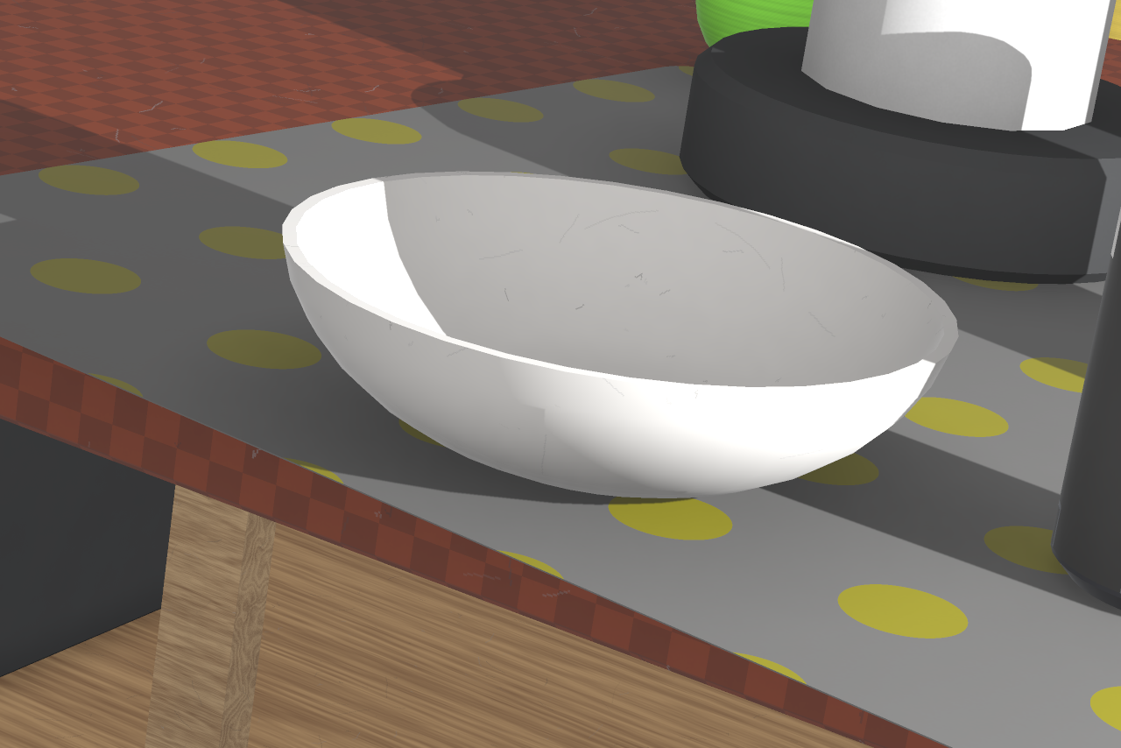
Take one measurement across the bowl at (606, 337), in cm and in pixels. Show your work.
True size ≈ 13.0 cm
Opposite edges: (293, 287), (927, 390)
Size in pixels = √((927 − 293)² + (390 − 287)²) = 642 px
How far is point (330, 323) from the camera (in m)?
0.654
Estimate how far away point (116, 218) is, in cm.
80.6
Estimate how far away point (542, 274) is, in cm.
74.9
